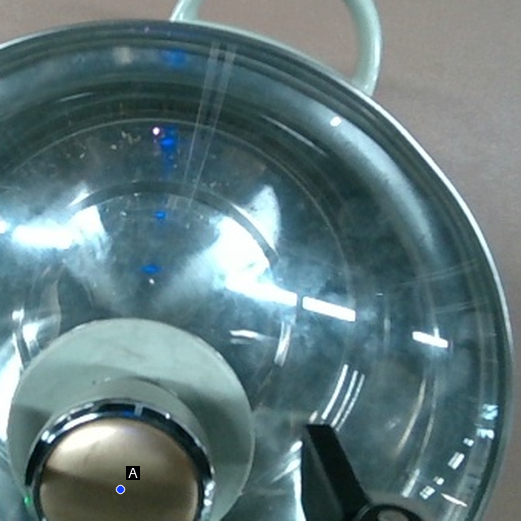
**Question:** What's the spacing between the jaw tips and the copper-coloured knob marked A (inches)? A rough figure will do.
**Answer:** About 1 inch.

